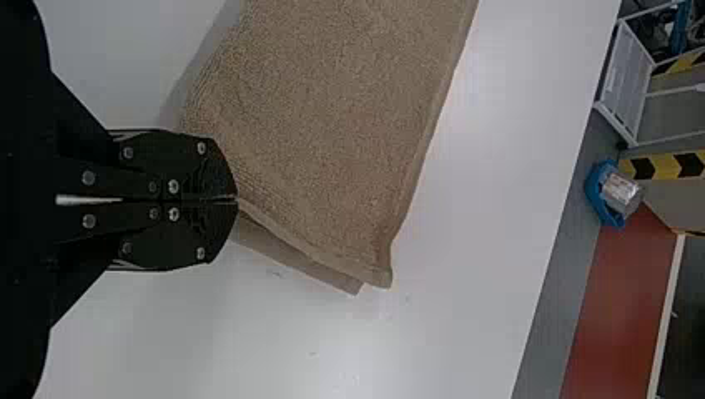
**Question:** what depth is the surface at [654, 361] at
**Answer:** About 2.163m

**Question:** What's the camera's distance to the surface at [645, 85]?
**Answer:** About 2.011m

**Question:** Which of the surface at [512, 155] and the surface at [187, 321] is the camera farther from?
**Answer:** The surface at [512, 155]

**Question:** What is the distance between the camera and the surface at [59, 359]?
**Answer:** About 0.183m

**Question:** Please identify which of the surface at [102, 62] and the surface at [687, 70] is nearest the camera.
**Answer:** The surface at [102, 62]

